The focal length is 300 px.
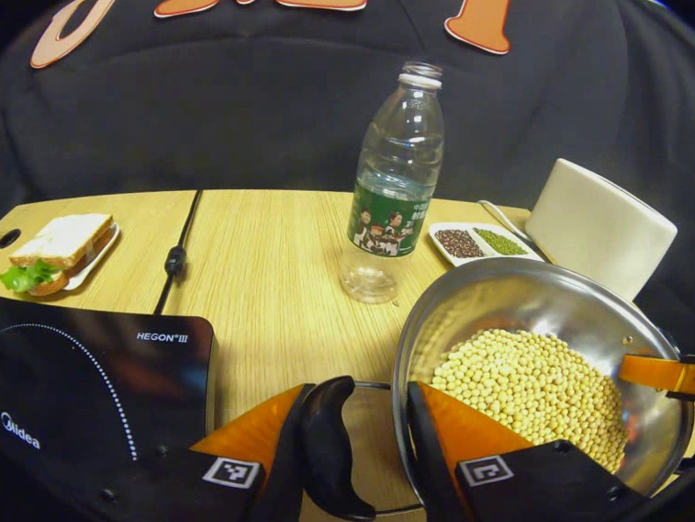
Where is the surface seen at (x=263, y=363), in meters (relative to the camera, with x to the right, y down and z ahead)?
(-0.057, 0.079, 0.183)

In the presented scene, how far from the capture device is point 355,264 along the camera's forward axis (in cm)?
22.1

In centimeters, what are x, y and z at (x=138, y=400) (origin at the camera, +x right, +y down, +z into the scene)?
(-9.9, 7.4, 9.7)

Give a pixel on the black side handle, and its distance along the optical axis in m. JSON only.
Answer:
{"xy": [330, 447], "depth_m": 0.089}

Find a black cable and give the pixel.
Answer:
(177,253)

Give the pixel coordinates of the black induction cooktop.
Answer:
(80, 374)

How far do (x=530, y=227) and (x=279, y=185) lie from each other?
1.443 ft

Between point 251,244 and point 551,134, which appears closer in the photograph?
point 251,244

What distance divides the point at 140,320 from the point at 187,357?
0.047 metres

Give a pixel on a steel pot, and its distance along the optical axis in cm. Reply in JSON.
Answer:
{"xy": [549, 301], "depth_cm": 20.0}

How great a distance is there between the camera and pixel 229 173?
463mm

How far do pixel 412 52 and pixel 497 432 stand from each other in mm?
562

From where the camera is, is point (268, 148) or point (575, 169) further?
point (268, 148)

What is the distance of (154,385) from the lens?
107 mm

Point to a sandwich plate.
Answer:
(62,249)

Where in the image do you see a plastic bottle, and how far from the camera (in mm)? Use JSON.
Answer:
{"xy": [397, 182], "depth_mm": 175}

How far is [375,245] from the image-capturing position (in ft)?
0.664

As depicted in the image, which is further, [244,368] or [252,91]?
[252,91]

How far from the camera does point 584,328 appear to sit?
190 millimetres

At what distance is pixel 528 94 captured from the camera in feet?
1.472

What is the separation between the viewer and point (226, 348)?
0.187 m

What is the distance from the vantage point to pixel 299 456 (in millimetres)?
80

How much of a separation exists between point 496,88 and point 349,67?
304 millimetres
